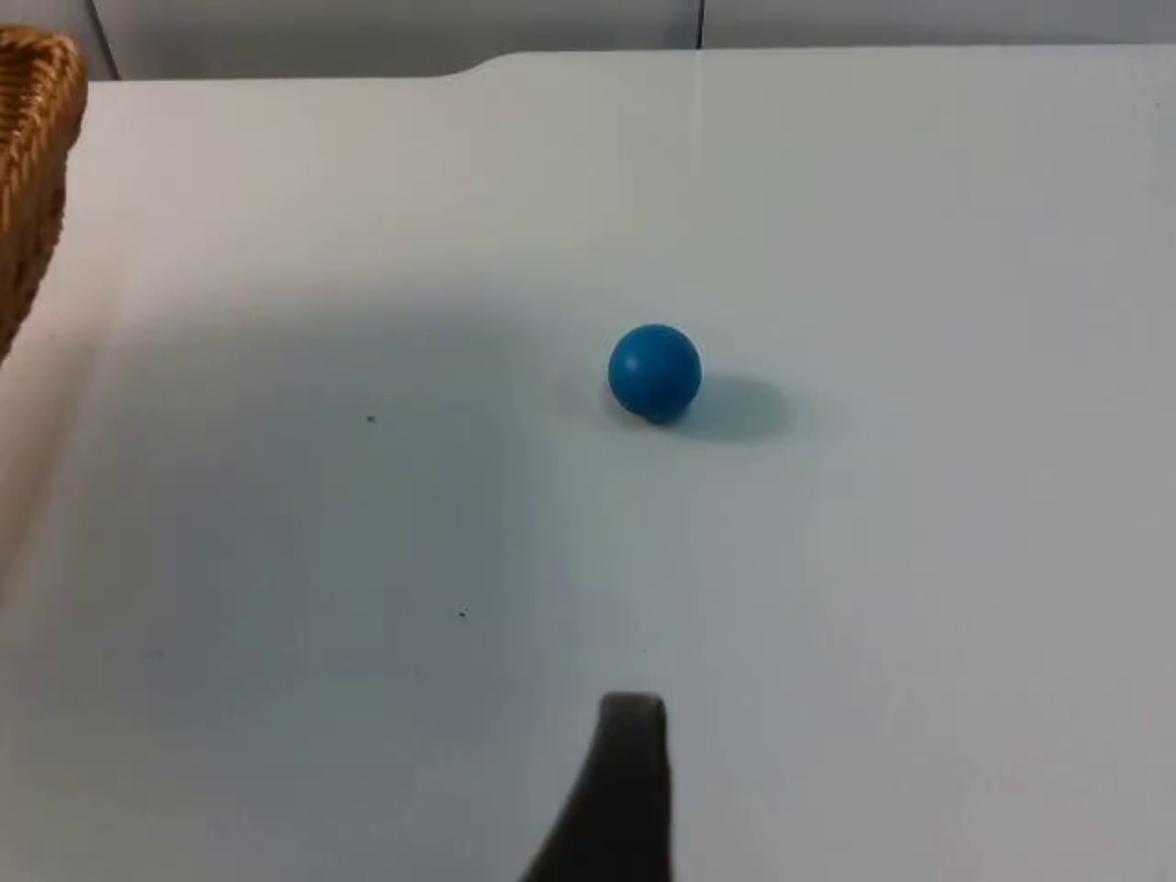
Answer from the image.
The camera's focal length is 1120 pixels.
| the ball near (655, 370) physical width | 1.7 in |
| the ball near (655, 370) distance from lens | 19.5 in |
